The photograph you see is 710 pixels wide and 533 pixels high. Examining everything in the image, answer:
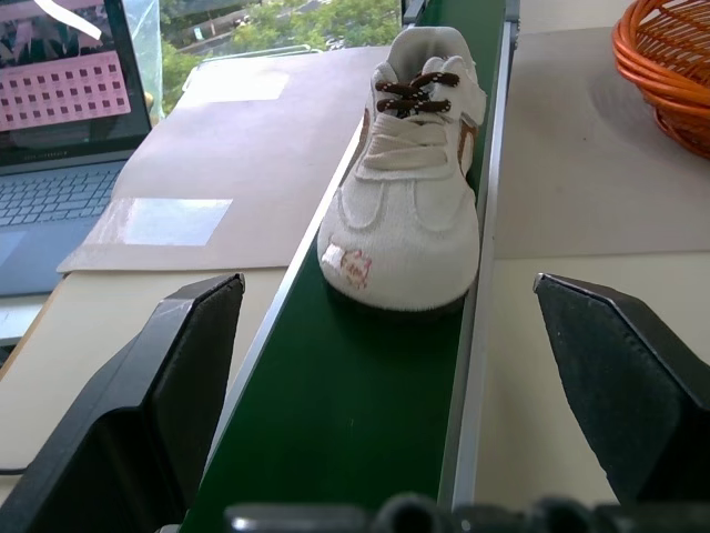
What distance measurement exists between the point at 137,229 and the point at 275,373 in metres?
0.247

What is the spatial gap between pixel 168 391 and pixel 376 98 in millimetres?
166

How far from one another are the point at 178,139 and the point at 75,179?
9.09 inches

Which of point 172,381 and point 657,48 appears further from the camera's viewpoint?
point 657,48

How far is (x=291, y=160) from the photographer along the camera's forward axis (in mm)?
403

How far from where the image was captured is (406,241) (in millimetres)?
171

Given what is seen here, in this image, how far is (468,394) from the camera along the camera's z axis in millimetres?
151

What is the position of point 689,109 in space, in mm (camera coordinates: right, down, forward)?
(223, -104, 284)

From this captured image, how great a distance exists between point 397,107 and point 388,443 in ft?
0.444

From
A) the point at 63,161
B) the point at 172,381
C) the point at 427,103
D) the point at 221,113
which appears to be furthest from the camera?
the point at 63,161

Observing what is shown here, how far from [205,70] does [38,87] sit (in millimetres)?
236

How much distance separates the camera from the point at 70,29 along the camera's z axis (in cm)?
57.0

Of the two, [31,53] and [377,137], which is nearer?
[377,137]

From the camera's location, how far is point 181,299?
8.1 centimetres

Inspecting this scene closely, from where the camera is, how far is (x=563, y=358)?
91mm

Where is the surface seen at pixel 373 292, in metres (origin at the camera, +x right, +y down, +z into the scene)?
(0.008, 0.010, 0.174)

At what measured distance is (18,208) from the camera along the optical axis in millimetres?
551

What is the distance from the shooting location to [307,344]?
0.174m

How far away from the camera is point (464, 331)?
171 mm

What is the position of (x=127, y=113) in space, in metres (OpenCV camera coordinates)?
(-0.304, -0.208, 0.591)

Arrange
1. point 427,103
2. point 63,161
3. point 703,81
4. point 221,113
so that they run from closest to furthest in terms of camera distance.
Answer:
point 427,103, point 703,81, point 221,113, point 63,161

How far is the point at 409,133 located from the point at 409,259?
55mm

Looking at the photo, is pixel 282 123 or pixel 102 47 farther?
pixel 102 47
